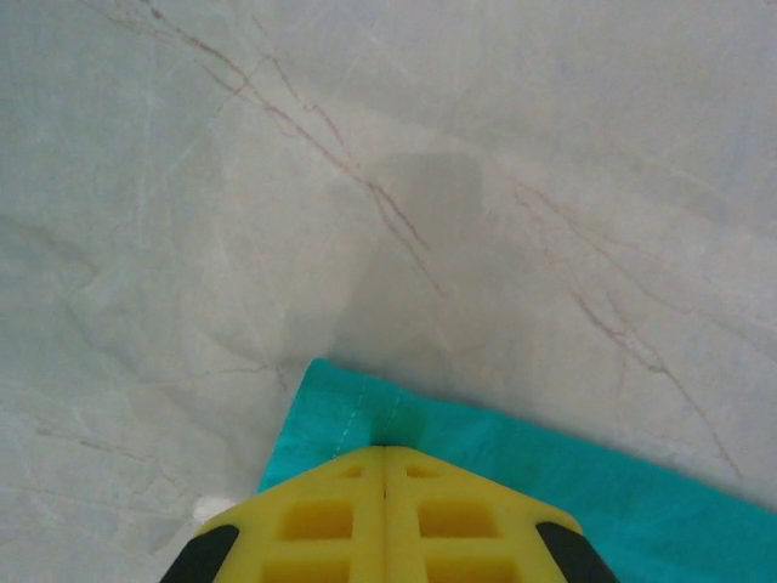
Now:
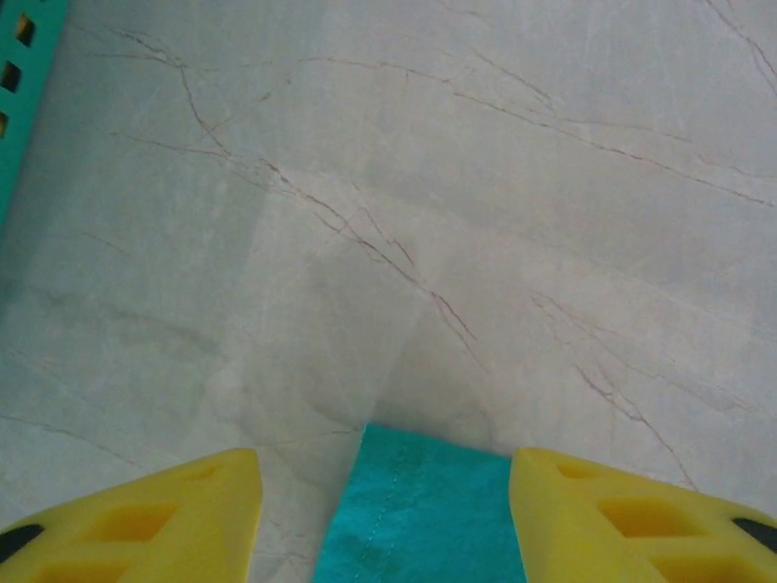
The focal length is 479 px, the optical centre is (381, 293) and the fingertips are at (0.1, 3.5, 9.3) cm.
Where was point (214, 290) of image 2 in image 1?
[72, 176]
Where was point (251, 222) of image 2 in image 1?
[116, 80]
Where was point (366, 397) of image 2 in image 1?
[279, 327]
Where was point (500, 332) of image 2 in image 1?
[466, 241]
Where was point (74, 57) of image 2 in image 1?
out of view
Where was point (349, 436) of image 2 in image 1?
[258, 376]
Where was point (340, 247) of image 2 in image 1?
[238, 115]
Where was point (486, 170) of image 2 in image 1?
out of view
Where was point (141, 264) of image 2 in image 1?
out of view
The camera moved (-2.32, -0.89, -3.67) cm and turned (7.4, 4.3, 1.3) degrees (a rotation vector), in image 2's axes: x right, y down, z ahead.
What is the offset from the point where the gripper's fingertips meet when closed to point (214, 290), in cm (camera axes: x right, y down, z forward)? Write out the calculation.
In image 1: (72, 176)
Lens distortion: small
With the camera's turn undone = (72, 176) rotated by (-7.4, -4.3, -1.3) degrees = (24, 243)
Shift in x = 24 − 214 = -190 px
Pixels from centre = 24 − 381 = -357 px
Depth = (focal length × move right − pixels from centre × move ahead) ÷ shift = (479 × (-2.32) − (-357) × (-3.67)) ÷ (-190) = (-1111.28 − 1310.19) ÷ (-190) = -2421.47 ÷ (-190) = 12.7 cm
Right of the camera = (x − centre x) × depth ÷ focal length = (214 − 381) × 12.7 ÷ 479 = -4.4 cm
Down from the camera = (y − centre y) × depth ÷ focal length = (290 − 293) × 12.7 ÷ 479 = -0.1 cm
Offset = (right, down, depth) − fingertips = (-4.4, -0.1, 12.7) − (0.1, 3.5, 9.3) = (-4.5, -3.6, 3.4) cm
Would closing now pinch that exact spot? no
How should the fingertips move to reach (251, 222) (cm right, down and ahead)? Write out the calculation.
In image 1: (116, 80)
Lens distortion: small
With the camera's turn undone = (116, 80) rotated by (-7.4, -4.3, -1.3) degrees = (77, 149)
Shift in x = 77 − 251 = -174 px
Pixels from centre = 77 − 381 = -304 px
Depth = (focal length × move right − pixels from centre × move ahead) ÷ shift = (479 × (-2.32) − (-304) × (-3.67)) ÷ (-174) = (-1111.28 − 1115.68) ÷ (-174) = -2226.96 ÷ (-174) = 12.8 cm
Right of the camera = (x − centre x) × depth ÷ focal length = (251 − 381) × 12.8 ÷ 479 = -3.5 cm
Down from the camera = (y − centre y) × depth ÷ focal length = (222 − 293) × 12.8 ÷ 479 = -1.9 cm
Offset = (right, down, depth) − fingertips = (-3.5, -1.9, 12.8) − (0.1, 3.5, 9.3) = (-3.6, -5.4, 3.5) cm
Would closing now pinch that exact spot? no
